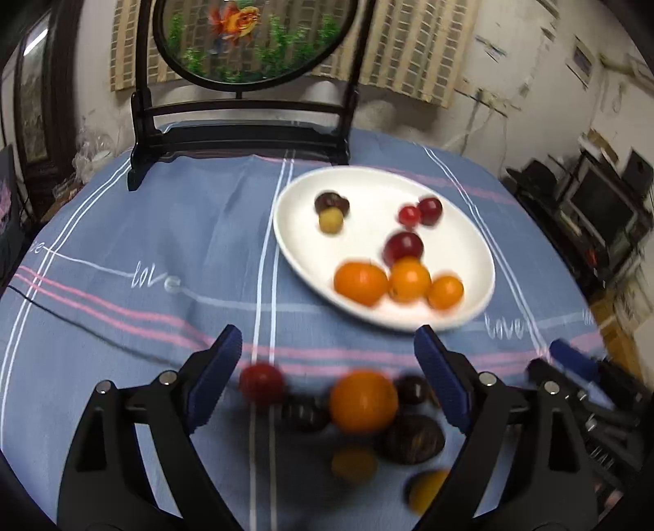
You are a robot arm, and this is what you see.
The estimated depth of the blue striped worktop @ [123, 229] from the camera is 23.0 cm.
Along the camera's viewing axis, the small yellow-green fruit @ [330, 221] is 26.2 cm out.
Along the camera's viewing axis, the surface at [174, 406] is 5.7 cm out.
The vector from the small yellow-green fruit @ [330, 221] to the big red plum @ [403, 247] has a length of 8.0 cm.
Of the big red plum @ [403, 247] and the surface at [326, 229], the one farther from the camera is the surface at [326, 229].
Along the camera's viewing axis, the white plate @ [286, 245] is 21.6 cm out.
Comparing the surface at [287, 206] with the surface at [461, 180], the nearer to the camera is the surface at [287, 206].
